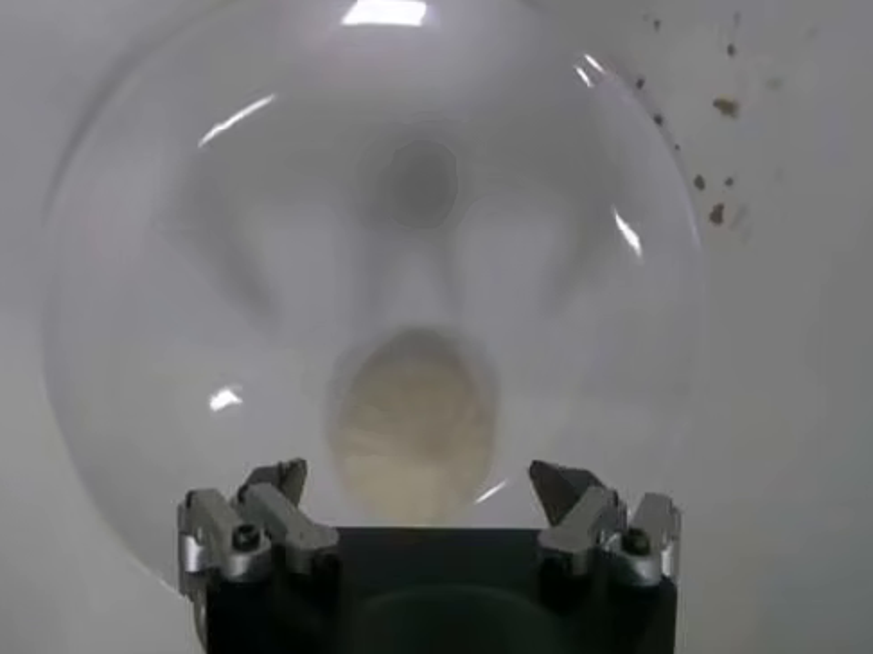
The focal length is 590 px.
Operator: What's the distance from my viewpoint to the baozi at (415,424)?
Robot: 30.3 cm
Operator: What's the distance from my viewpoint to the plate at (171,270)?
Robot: 27.2 cm
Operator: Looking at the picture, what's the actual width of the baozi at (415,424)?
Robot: 8.7 cm
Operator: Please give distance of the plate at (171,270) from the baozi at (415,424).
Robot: 14.1 cm
